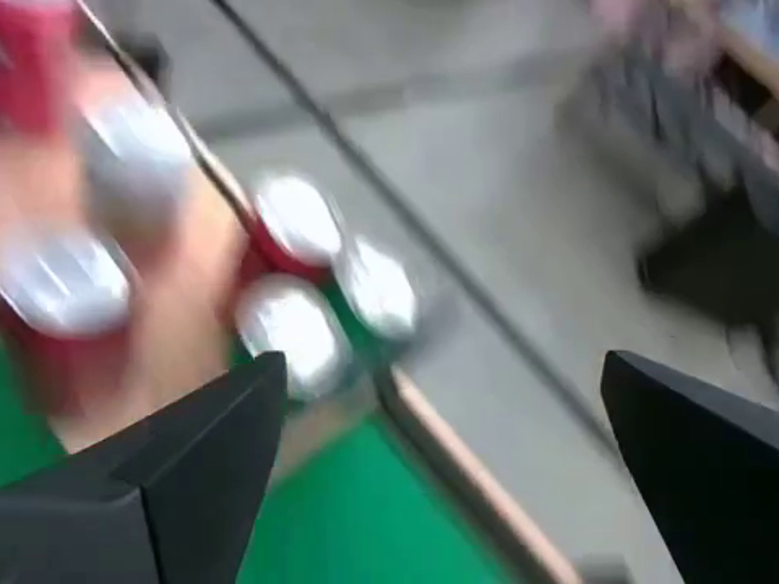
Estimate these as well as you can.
Which side of the silver-topped can at [286, 323] would I tap, left or right as seen in the image, to move it farther from the red canned beverage at [23, 26]?
left
Suppose the red canned beverage at [23, 26] is to be moved into the silver-topped can at [286, 323]'s column of the photo. Is the needed shift toward the right?
yes
Scrolling through this picture from its lower end, which of the red canned beverage at [23, 26] or the silver-topped can at [286, 323] do you come across first?
the silver-topped can
